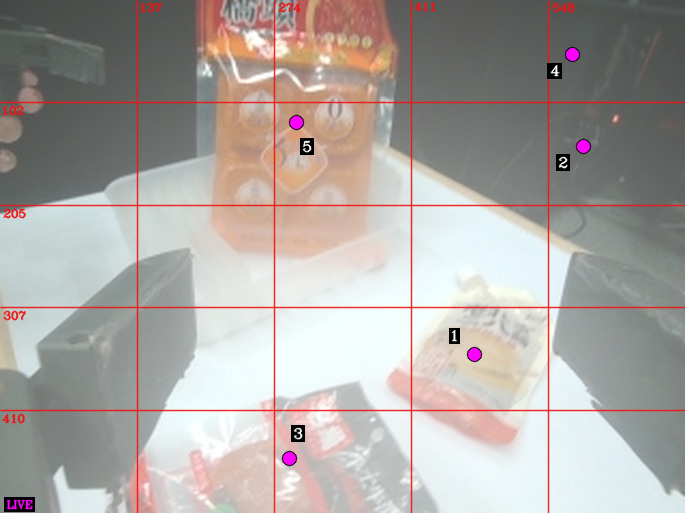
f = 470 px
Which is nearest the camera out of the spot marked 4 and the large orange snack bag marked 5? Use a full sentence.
From the camera's viewpoint, the closer of the spot marked 4 and the large orange snack bag marked 5 is the large orange snack bag marked 5.

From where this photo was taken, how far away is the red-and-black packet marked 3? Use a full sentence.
Measured from the camera, the red-and-black packet marked 3 is 27.2 cm away.

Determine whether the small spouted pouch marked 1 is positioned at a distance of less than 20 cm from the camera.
no

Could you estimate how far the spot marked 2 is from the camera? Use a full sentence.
In this image, the depth of the spot marked 2 is roughly 176.8 cm.

